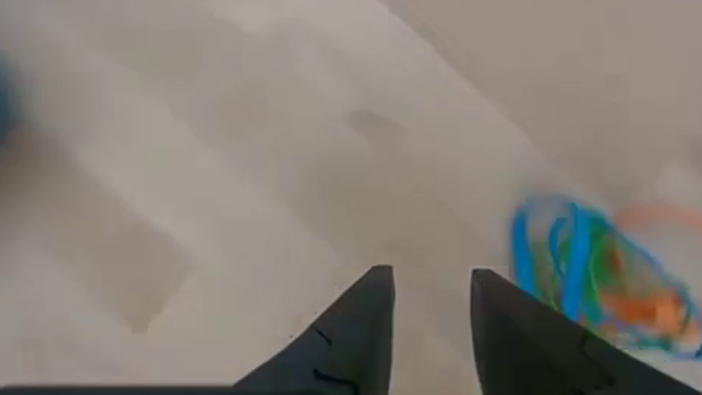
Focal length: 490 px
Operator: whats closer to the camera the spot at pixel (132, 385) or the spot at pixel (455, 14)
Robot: the spot at pixel (455, 14)
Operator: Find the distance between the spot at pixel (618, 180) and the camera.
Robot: 199 mm
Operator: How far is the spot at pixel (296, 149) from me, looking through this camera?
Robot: 216 mm
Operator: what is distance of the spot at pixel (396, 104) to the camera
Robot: 208 mm
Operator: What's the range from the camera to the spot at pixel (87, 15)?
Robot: 221 mm
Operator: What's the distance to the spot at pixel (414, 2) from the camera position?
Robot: 202 mm
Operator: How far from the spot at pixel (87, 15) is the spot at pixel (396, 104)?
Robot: 140 mm
